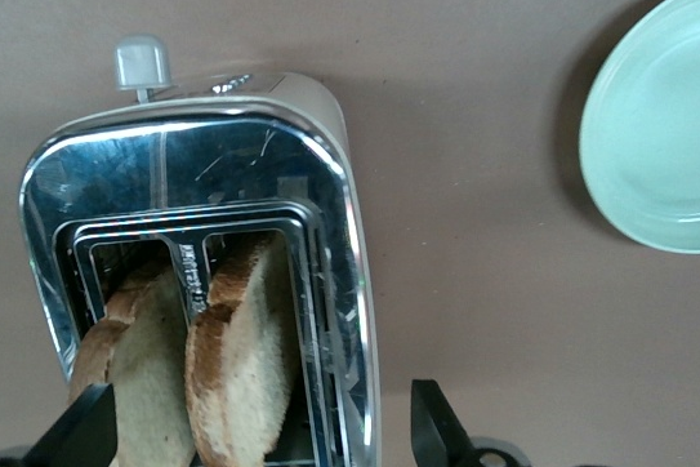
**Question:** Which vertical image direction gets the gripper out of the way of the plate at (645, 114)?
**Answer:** Down.

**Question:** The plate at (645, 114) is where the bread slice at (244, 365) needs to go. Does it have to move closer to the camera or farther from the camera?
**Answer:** Farther.

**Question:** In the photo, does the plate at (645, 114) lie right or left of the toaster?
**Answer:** Right.

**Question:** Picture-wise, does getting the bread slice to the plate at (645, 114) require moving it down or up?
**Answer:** Up.

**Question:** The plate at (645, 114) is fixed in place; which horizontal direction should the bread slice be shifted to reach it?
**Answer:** Right.

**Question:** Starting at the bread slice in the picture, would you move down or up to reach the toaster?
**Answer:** Up.

